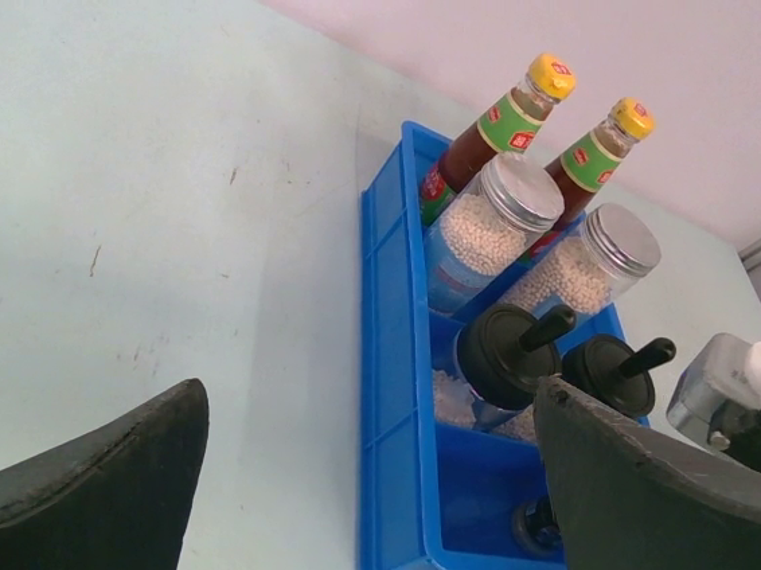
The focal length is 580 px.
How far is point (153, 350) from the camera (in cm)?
35.4
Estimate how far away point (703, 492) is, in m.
0.076
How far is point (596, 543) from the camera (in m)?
0.108
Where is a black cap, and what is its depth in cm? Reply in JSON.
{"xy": [506, 348], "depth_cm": 33.7}
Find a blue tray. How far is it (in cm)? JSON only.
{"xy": [451, 476], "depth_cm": 40.7}
